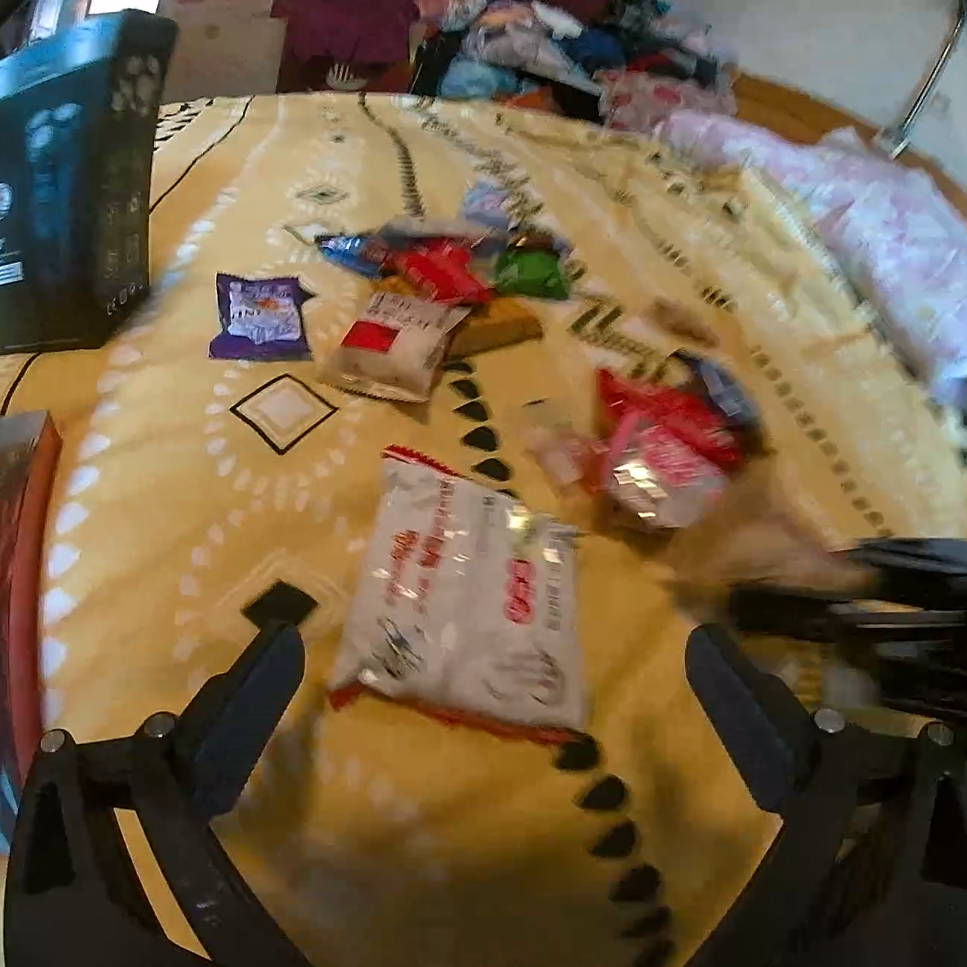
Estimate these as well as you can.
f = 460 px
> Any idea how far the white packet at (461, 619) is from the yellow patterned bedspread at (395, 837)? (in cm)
Around 7.1 cm, point to point.
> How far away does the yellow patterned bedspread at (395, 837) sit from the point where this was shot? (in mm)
Roughly 102 mm from the viewpoint.
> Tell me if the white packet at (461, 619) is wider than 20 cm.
No.
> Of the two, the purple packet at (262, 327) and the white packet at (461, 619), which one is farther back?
The purple packet lies farther out.
